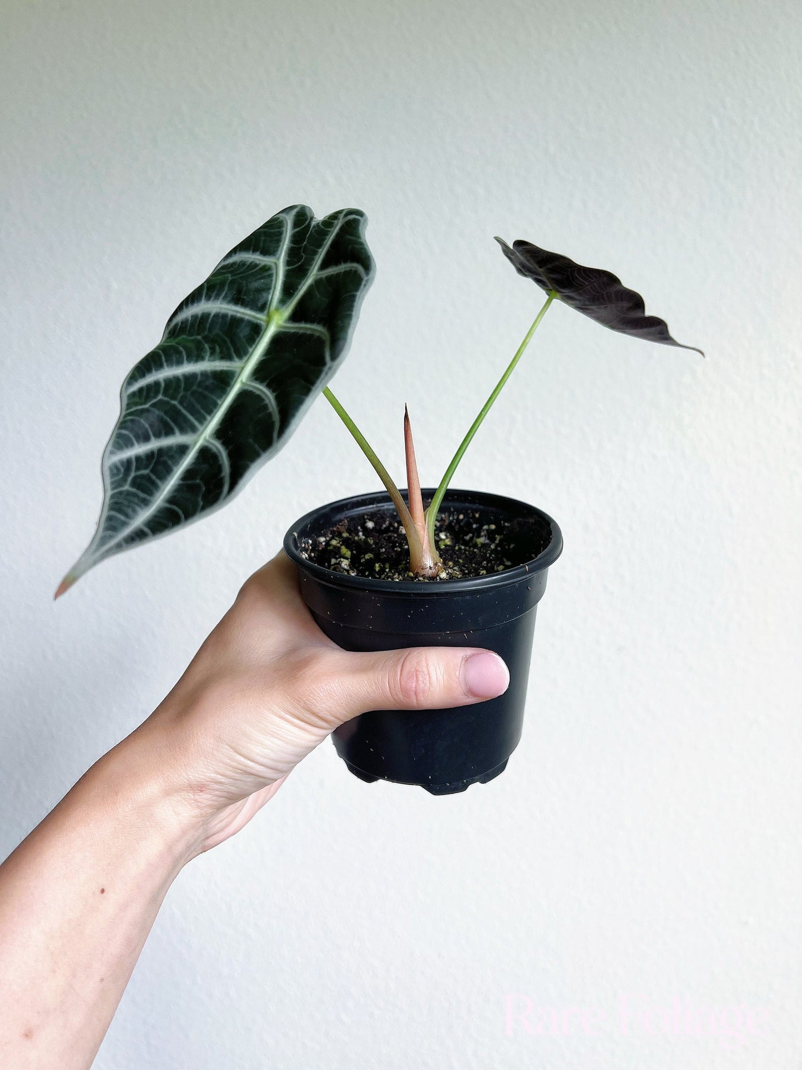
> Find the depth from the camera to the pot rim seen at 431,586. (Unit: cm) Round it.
Its depth is about 39 centimetres.
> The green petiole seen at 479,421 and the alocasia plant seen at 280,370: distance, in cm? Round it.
It's about 12 centimetres.
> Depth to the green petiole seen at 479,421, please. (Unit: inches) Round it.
17 inches from the camera.
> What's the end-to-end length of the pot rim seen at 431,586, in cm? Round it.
10 centimetres, roughly.
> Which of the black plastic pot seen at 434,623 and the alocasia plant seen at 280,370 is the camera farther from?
I think the black plastic pot.
